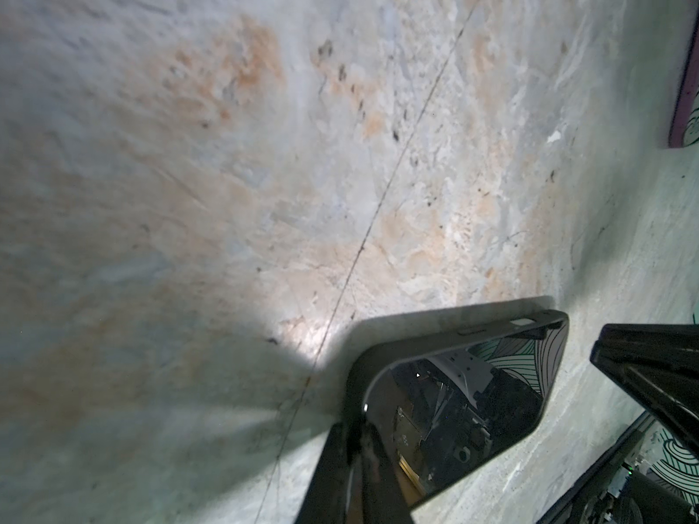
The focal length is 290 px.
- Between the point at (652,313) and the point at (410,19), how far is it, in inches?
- 15.6 in
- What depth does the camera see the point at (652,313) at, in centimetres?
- 30.9 cm
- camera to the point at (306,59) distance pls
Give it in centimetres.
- 7.2 cm
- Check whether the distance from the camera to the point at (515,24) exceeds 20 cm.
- no
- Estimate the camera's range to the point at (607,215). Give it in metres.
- 0.188 m
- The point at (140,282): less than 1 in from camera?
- no
